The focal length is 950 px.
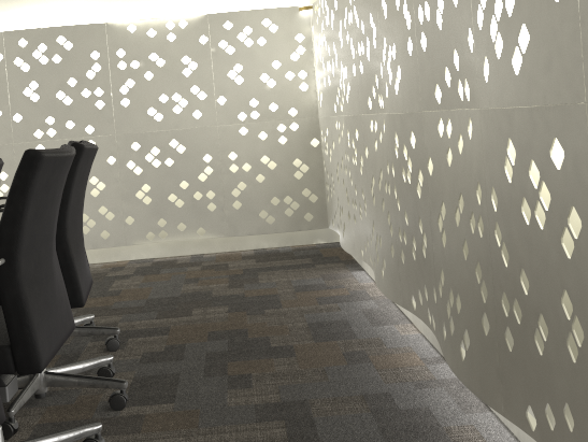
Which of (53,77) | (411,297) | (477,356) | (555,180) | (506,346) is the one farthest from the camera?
(53,77)

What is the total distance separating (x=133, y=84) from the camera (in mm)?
5592

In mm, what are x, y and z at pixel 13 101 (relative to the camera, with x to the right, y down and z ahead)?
(-1626, -690, 5418)

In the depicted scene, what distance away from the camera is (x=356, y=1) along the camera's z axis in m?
3.57

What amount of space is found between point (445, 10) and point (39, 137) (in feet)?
12.6

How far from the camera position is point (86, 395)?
2.86 meters

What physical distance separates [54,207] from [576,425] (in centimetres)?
112

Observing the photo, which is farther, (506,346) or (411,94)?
(411,94)

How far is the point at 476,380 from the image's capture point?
2215 mm

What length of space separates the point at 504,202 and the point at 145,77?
3.89 meters

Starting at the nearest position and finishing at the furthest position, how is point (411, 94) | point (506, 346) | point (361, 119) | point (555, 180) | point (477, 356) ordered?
1. point (555, 180)
2. point (506, 346)
3. point (477, 356)
4. point (411, 94)
5. point (361, 119)

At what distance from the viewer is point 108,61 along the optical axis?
5.43 meters

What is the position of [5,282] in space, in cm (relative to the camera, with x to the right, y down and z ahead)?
(-57, 12, 187)

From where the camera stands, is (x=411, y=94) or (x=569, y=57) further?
(x=411, y=94)

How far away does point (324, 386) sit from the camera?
277cm

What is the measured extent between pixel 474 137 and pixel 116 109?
3.68m

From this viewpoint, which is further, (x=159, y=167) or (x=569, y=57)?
(x=159, y=167)

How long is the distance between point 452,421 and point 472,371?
0.21 metres

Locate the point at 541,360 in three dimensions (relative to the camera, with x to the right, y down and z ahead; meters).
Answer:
(0.45, 0.25, 1.80)

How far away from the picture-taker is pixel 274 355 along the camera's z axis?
3.17 metres

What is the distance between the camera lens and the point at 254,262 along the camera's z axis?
5.21 m

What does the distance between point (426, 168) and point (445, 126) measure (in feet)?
0.75

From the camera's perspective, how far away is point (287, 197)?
225 inches
